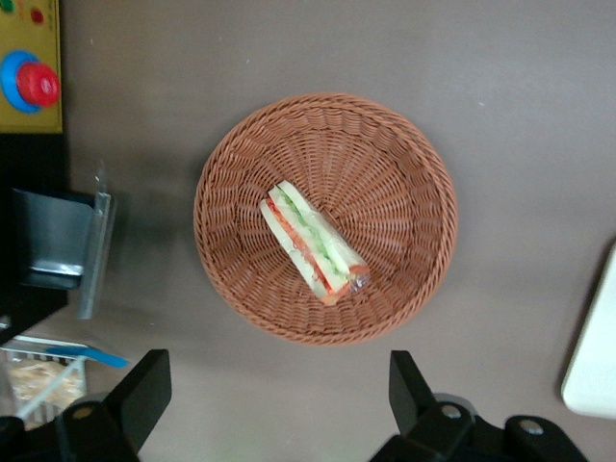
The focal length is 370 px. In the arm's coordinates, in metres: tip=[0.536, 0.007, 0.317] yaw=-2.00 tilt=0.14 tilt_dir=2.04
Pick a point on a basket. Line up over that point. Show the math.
Basket: at (232, 144)
Spot straight below the gripper: (317, 222)
Offset right in the image ~ -0.092 m
Offset up in the image ~ 0.080 m
Image right, in the arm's axes = (cos(yaw), sin(yaw)) = (cos(-2.00), sin(-2.00)) = (-0.416, -0.909)
Image up, in the arm's axes = (-sin(yaw), cos(yaw)) = (0.909, -0.416)
Move = offset right * image right + offset up * image up = -0.092 * (-0.416, -0.909) + 0.080 * (0.909, -0.416) = (0.111, 0.050) m
Target = tip + move = (0.536, 0.007) + (0.111, 0.050) = (0.647, 0.057) m
Length of the move = sqrt(0.111**2 + 0.050**2) = 0.122 m
Already lined up (within 0.02 m)? 0.122 >= 0.02, so no
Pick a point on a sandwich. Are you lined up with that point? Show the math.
Sandwich: at (313, 243)
Spot straight below the gripper: (317, 222)
Offset right in the image ~ -0.004 m
Offset up in the image ~ -0.018 m
Image right, in the arm's axes = (cos(yaw), sin(yaw)) = (cos(-2.00), sin(-2.00)) = (-0.416, -0.909)
Image up, in the arm's axes = (-sin(yaw), cos(yaw)) = (0.909, -0.416)
Move = offset right * image right + offset up * image up = -0.004 * (-0.416, -0.909) + (-0.018) * (0.909, -0.416) = (-0.015, 0.011) m
Target = tip + move = (0.536, 0.007) + (-0.015, 0.011) = (0.521, 0.018) m
Length of the move = sqrt((-0.015)**2 + 0.011**2) = 0.019 m
Lined up (within 0.02 m)? 0.019 < 0.02, so yes
